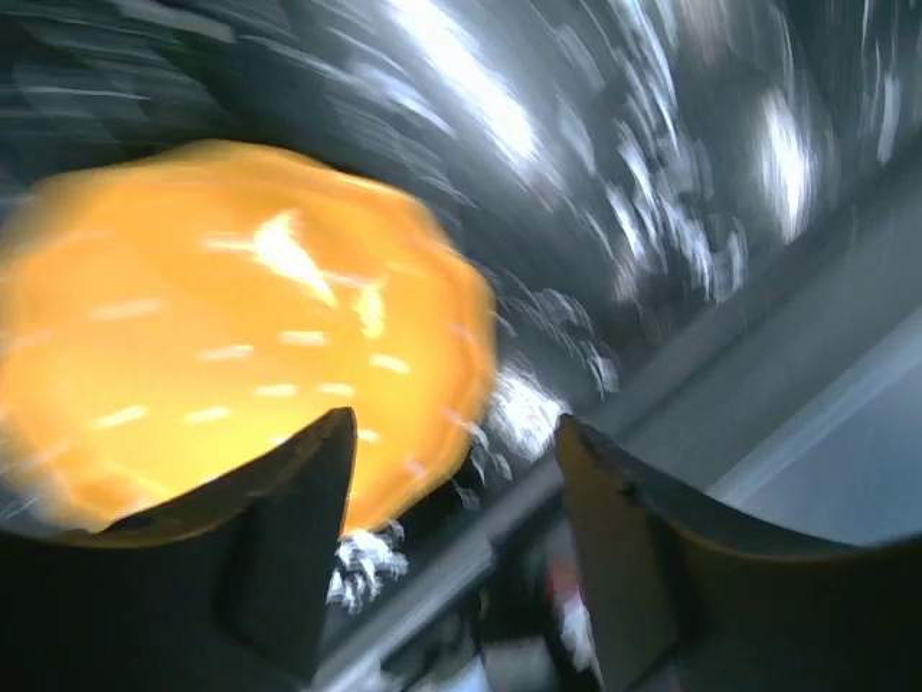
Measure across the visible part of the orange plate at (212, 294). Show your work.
Real span ≈ 20.7 cm
Edge pixels: (9, 334), (493, 340)
Apparent span = √((493 - 9)² + (340 - 334)²) = 484 px
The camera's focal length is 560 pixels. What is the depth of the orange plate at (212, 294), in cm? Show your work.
Depth = focal length × real span / apparent span = 560 × 20.7 / 484 = 24.0 cm
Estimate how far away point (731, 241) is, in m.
0.30
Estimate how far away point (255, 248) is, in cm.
23.2
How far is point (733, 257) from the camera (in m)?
0.31
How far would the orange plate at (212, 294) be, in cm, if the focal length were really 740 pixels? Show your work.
Depth = focal length × real span / apparent span = 740 × 20.7 / 484 = 31.6 cm
